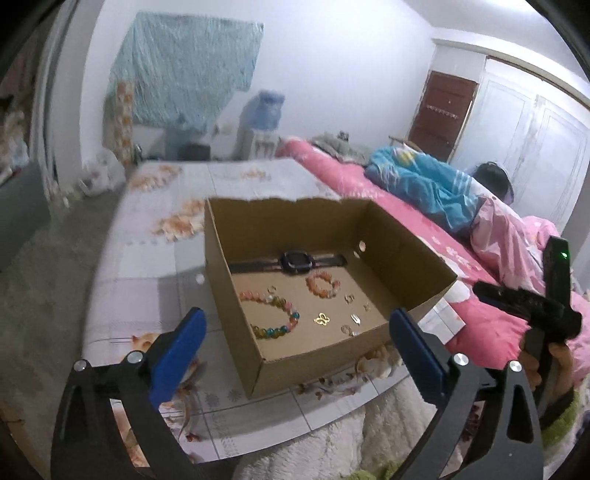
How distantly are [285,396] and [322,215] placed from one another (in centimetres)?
27.9

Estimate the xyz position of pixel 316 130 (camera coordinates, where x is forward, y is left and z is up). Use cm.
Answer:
(224.2, -22.8, 130.9)

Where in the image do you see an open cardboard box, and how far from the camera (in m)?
(406, 254), 0.348 m

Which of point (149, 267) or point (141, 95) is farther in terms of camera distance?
point (141, 95)

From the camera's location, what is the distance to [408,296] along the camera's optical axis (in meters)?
0.349

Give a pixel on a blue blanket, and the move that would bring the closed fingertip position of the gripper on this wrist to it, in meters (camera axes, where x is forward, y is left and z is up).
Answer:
(424, 184), offset (0.577, -0.472, 0.270)

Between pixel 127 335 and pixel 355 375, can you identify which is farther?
pixel 355 375

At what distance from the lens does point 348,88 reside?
2.012 metres

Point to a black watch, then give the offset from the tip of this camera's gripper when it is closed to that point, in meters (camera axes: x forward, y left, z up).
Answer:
(295, 259), offset (0.242, 0.000, 0.018)

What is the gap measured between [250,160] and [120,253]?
1917mm

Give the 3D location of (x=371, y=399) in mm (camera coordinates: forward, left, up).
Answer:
(223, -93, -184)

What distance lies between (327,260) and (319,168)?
0.493 m

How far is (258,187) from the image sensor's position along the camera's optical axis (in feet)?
1.998

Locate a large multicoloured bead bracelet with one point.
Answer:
(291, 321)

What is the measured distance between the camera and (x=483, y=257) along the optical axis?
55.6 cm

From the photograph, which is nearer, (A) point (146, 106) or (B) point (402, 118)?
(A) point (146, 106)

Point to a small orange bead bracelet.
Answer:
(323, 284)

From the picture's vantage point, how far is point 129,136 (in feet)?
4.520

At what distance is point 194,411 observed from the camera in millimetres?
168

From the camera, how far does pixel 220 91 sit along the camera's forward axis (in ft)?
5.319

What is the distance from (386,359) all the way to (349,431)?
113 mm

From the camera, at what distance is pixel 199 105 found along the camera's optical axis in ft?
5.330

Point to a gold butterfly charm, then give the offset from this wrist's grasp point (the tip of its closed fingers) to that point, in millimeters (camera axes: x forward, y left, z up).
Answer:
(322, 319), offset (175, -38, -64)
